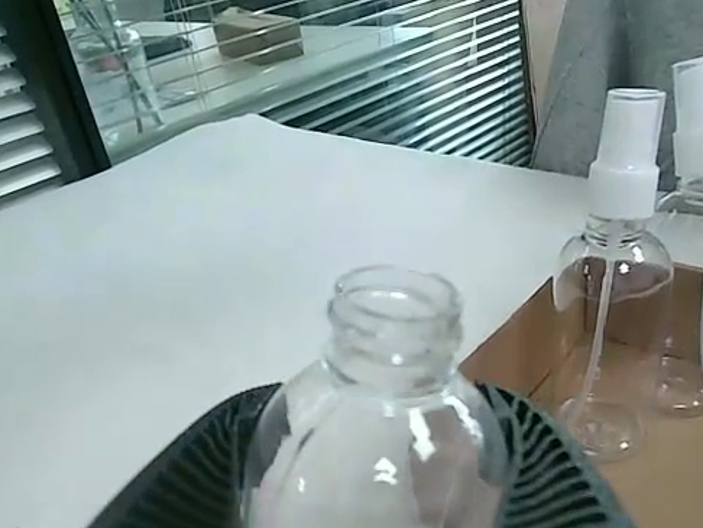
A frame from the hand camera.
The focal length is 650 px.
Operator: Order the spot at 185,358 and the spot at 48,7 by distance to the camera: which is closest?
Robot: The spot at 185,358
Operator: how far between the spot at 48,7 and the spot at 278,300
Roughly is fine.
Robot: 498 millimeters
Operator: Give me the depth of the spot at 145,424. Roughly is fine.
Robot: 355 millimeters
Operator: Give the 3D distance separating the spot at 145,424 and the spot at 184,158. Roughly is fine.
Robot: 403 millimeters
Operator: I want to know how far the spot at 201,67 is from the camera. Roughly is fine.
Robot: 944 millimeters
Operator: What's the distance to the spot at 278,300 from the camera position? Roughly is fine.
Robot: 440 millimeters
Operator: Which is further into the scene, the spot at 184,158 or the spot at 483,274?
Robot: The spot at 184,158
